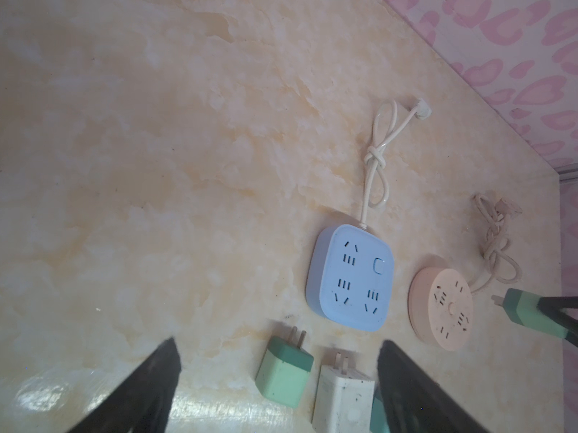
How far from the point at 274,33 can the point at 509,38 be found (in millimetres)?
437

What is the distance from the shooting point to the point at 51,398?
16.2cm

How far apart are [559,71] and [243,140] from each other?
2.005 feet

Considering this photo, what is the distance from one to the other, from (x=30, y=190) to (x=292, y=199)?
0.22 m

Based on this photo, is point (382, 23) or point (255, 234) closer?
point (255, 234)

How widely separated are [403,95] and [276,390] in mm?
416

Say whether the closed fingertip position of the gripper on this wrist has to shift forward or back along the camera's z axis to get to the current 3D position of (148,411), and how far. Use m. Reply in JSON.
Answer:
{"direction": "back", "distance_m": 0.022}

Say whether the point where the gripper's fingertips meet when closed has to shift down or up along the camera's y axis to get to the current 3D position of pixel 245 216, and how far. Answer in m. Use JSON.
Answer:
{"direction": "up", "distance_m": 0.051}

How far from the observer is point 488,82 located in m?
0.52

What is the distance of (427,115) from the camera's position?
0.39 meters

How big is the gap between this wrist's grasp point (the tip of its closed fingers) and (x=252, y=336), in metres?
0.16

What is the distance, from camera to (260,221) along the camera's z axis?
9.97 inches

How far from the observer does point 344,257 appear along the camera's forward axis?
0.26m

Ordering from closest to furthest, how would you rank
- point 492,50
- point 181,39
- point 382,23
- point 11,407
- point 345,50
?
point 11,407, point 181,39, point 345,50, point 382,23, point 492,50

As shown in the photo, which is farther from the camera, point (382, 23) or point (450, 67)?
point (450, 67)

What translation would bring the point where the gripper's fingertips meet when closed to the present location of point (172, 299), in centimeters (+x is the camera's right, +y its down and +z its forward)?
(-9.6, 1.7, 11.2)

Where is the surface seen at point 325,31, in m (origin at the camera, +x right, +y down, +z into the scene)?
(0.048, -0.233, 0.330)

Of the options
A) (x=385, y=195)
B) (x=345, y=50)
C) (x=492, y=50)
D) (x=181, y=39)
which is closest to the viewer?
(x=181, y=39)

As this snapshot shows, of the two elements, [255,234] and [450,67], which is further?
[450,67]

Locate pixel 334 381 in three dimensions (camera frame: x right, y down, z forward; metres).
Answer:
(0.044, 0.154, 0.244)

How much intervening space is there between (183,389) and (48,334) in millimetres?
109

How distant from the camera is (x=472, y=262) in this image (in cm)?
43.0

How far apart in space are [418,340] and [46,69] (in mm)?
487

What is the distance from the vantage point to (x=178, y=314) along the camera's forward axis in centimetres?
20.7

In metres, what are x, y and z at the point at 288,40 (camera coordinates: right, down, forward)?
(-0.002, -0.202, 0.297)

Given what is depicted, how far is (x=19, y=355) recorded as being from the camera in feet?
0.51

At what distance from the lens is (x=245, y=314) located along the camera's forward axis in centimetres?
23.5
